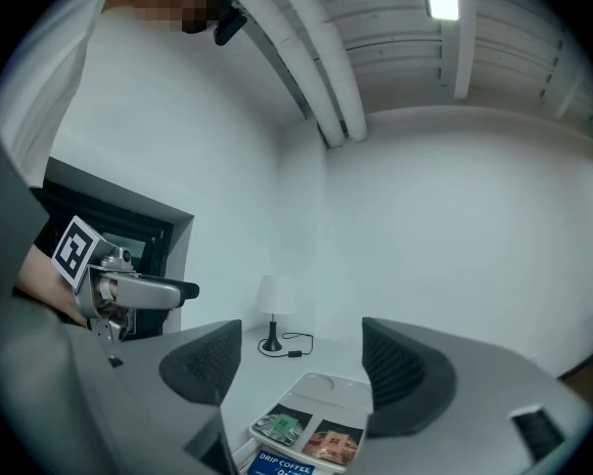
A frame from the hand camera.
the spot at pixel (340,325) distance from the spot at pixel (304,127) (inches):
69.3
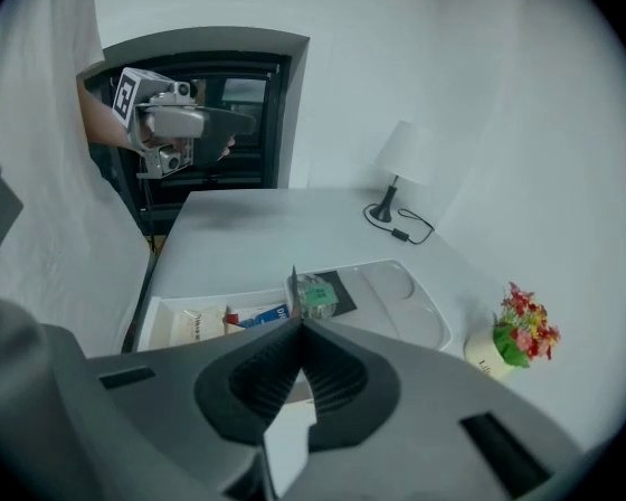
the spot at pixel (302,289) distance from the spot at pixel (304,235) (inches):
10.3
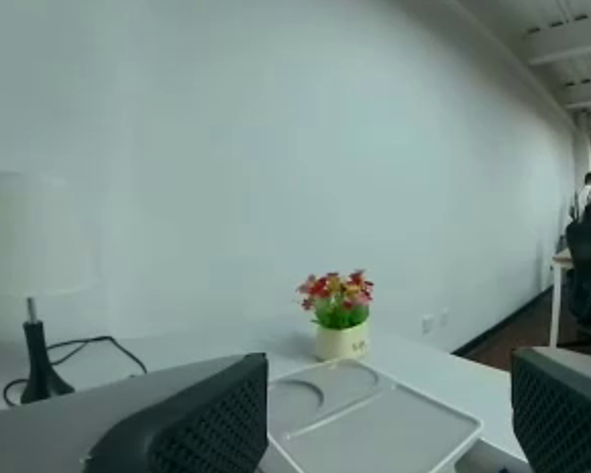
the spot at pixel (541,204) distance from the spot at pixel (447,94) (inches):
78.1
